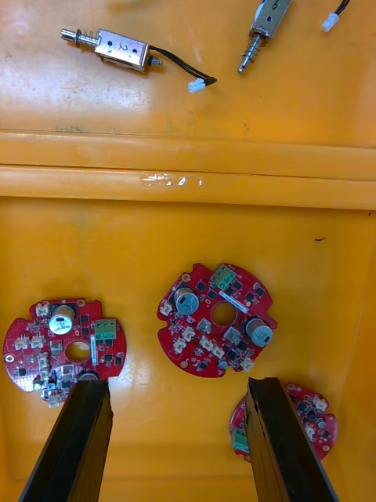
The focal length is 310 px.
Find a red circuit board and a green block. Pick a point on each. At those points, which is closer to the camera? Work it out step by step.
Red circuit board: pixel (311, 409), depth ≈ 26.1 cm
Green block: pixel (103, 328), depth ≈ 23.6 cm
Depths: 23.6 < 26.1
Closer to the camera: green block
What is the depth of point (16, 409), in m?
0.264
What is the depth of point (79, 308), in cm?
23.2
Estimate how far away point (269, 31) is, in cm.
18.1
